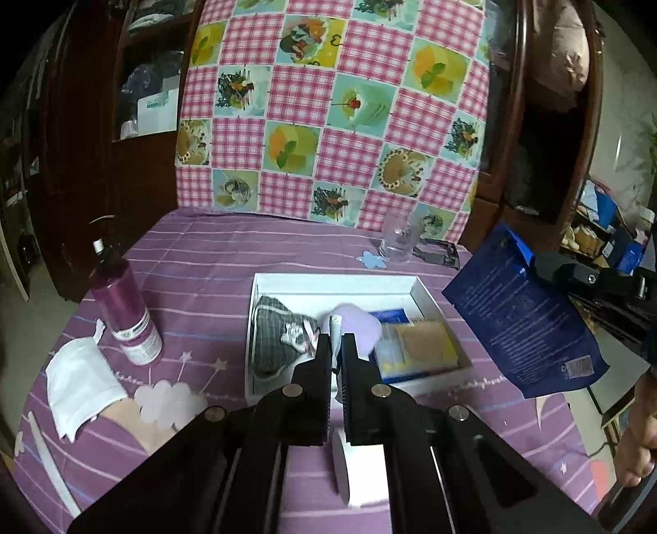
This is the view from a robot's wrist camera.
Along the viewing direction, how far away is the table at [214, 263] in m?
0.429 metres
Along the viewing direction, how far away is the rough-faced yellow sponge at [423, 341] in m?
0.281 metres
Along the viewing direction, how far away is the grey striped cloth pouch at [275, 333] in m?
0.253 metres
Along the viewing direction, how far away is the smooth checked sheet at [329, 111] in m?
0.422 metres
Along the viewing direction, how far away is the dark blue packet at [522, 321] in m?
0.132 metres
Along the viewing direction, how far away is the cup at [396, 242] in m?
0.489 metres
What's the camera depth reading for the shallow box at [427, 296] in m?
0.381 metres
